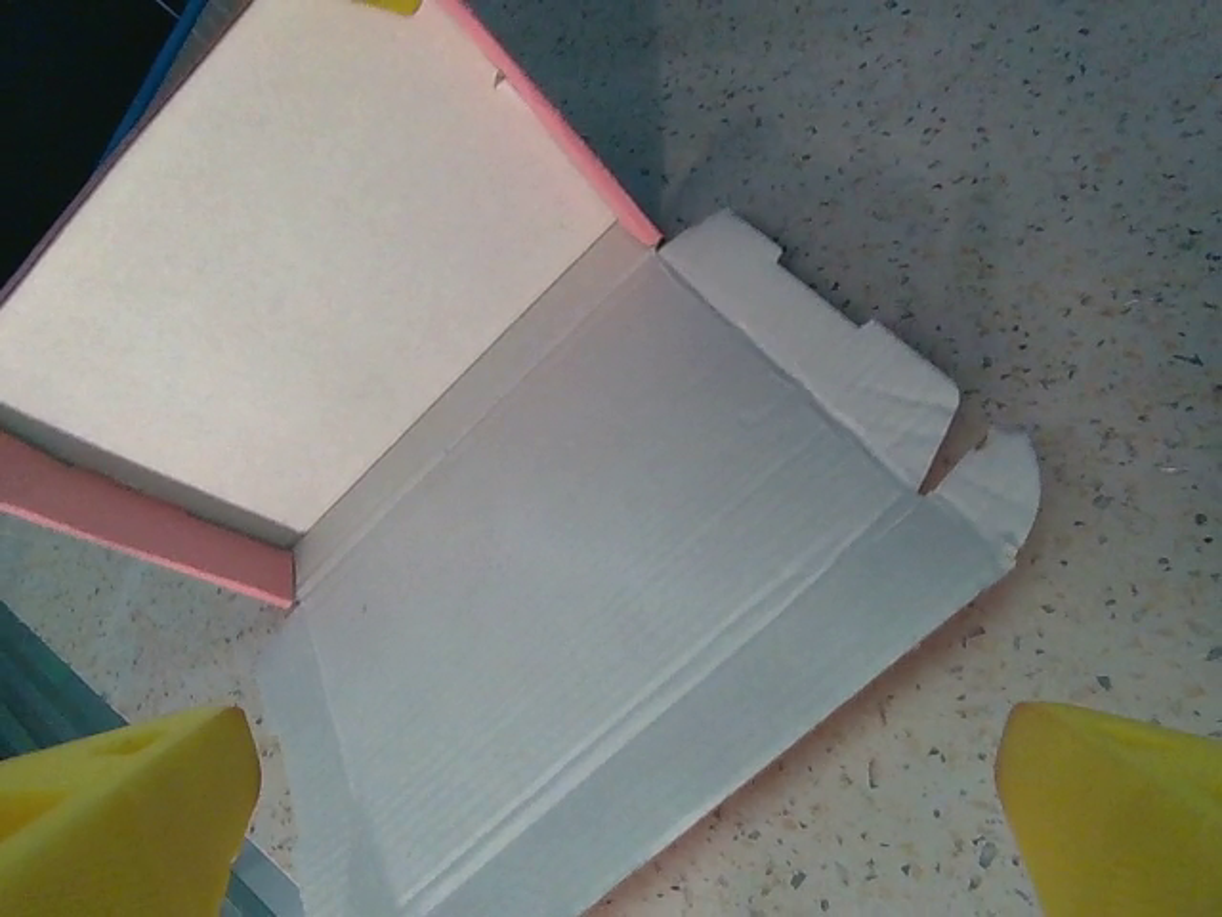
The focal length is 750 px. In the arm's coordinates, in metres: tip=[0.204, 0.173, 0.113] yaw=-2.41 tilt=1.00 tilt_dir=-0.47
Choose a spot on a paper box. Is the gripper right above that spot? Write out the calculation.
Paper box: at (587, 476)
Spot straight below the gripper: (841, 780)
Error right in the picture ≈ -0.070 m
Error up in the picture ≈ 0.094 m
Picture right, in the arm's axes = (cos(yaw), sin(yaw)) = (cos(-2.41), sin(-2.41)) = (-0.744, -0.668)
Picture up, in the arm's axes = (-sin(yaw), cos(yaw)) = (0.668, -0.744)
Move = error right × picture right + error up × picture up = -0.070 × (-0.744, -0.668) + 0.094 × (0.668, -0.744) = (0.115, -0.023) m
Target = tip + move = (0.204, 0.173) + (0.115, -0.023) = (0.319, 0.150) m
Length of the move = √(0.115² + (-0.023)²) = 0.117 m
Lined up (within 0.02 m)? 0.117 ≥ 0.02, so no
